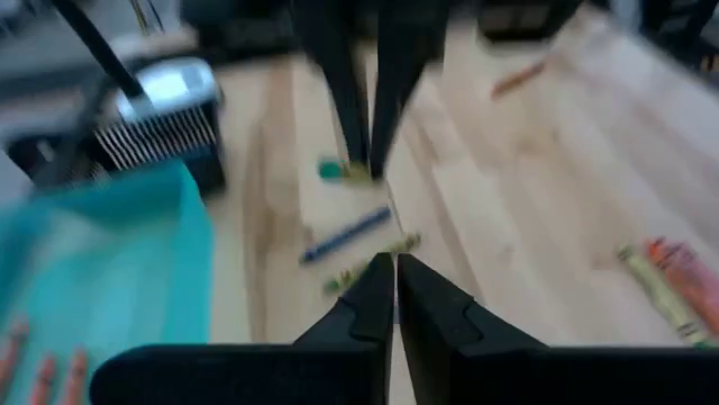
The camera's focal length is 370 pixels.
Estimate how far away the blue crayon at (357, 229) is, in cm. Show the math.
True size ≈ 9.2 cm
Opposite edges: (300, 262), (390, 210)
Size in pixels = √((390 − 300)² + (262 − 210)²) = 104 px
Depth = focal length × true size / size in pixels = 370 × 9.2 / 104 = 32.7 cm
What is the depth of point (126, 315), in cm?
29.4
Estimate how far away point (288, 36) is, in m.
0.19
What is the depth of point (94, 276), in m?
0.32
